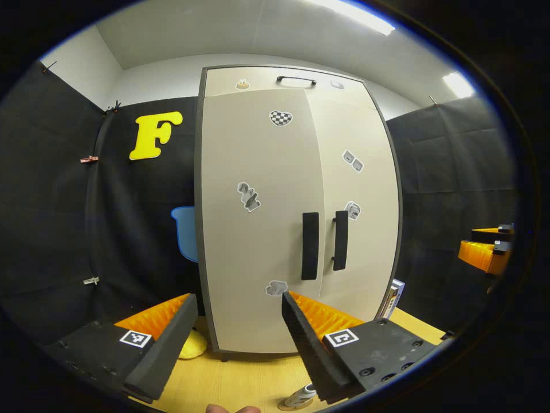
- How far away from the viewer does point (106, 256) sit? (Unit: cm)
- 62.5 cm, roughly.
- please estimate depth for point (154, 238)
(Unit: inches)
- 30.3 in, roughly.
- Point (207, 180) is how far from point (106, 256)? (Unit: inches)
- Around 33.7 in, point to point.
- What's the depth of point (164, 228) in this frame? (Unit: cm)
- That's 79.2 cm.
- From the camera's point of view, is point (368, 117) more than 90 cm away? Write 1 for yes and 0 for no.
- 0
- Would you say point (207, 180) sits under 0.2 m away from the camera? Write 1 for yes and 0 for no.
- 0
